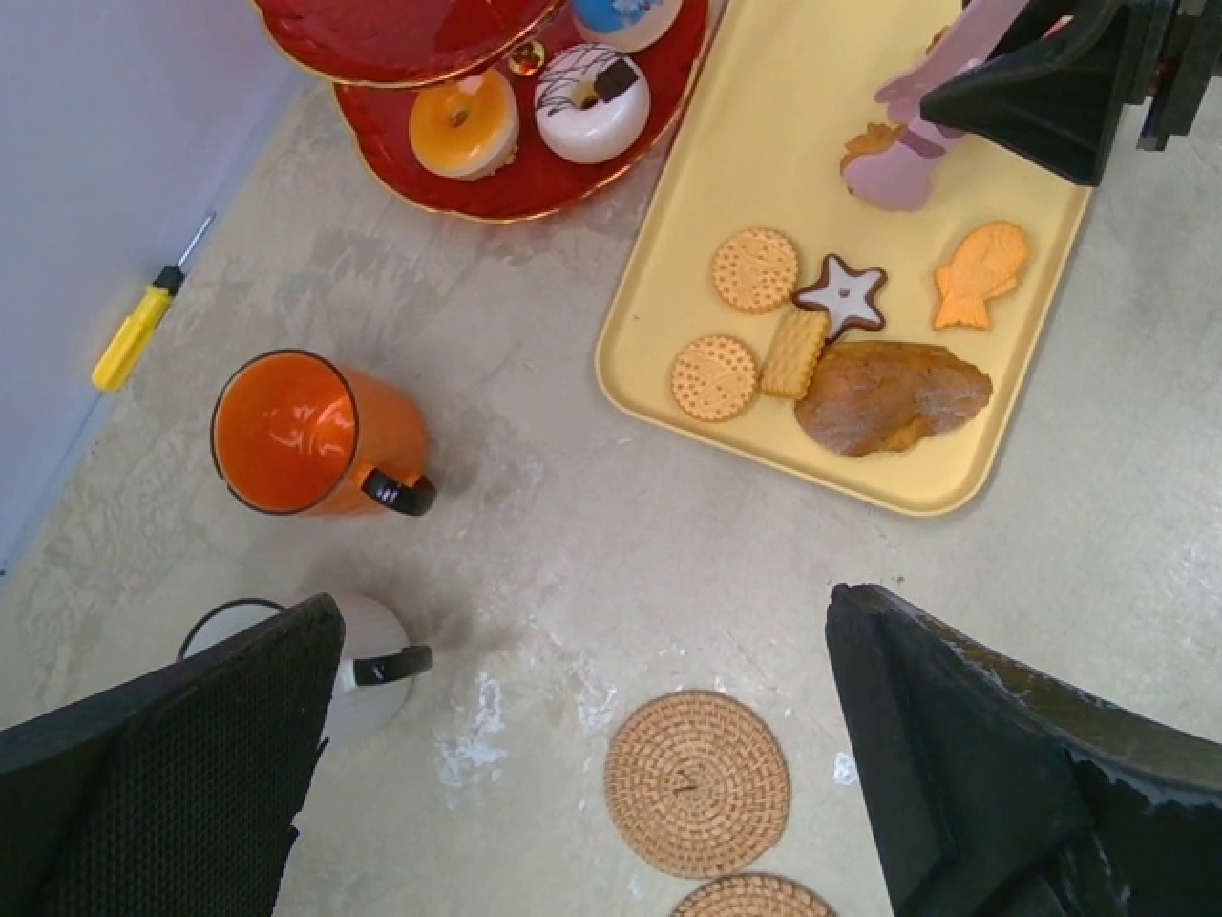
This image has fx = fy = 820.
Suppose the orange mug near (x=316, y=428) is to be moved into the star's column of the photo. Is the needed shift toward the right? Return JSON.

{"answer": "yes"}

To move the white mug near (x=382, y=663) farther from the middle of the picture, which way would it have to go, left or right? Return JSON.

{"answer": "left"}

Is the white mug near (x=382, y=663) neither right of the centre nor in the exact middle of the photo? Return JSON.

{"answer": "yes"}

If my eyes are on the star and I'm where the camera is, should I glance left or right to spot the orange mug near (x=316, y=428)? Return JSON.

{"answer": "left"}

